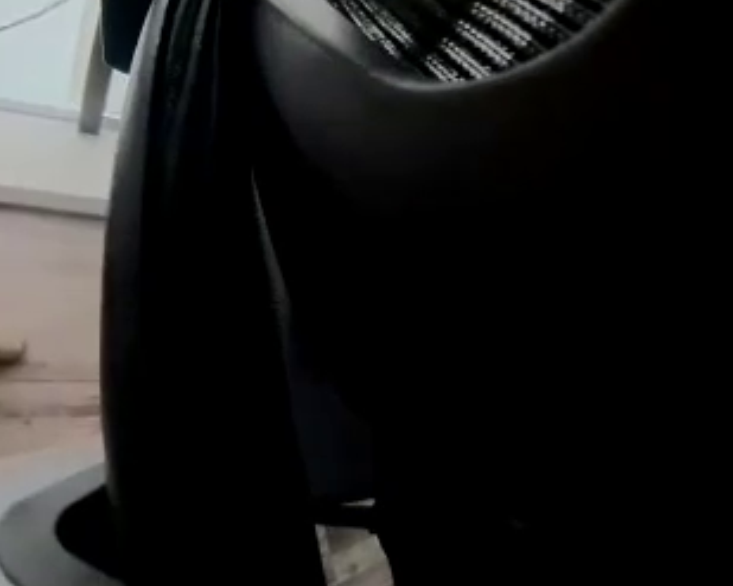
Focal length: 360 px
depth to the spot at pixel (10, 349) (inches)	23.4
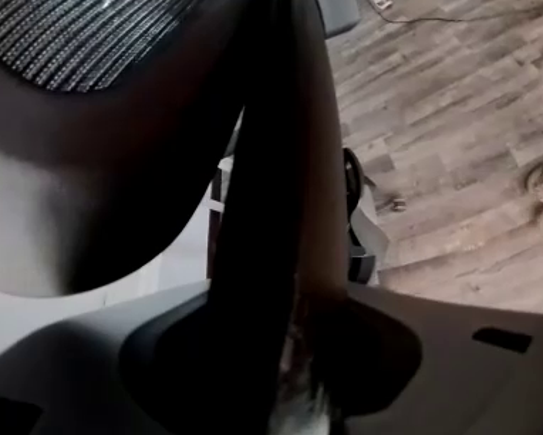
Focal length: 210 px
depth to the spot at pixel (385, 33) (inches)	37.8
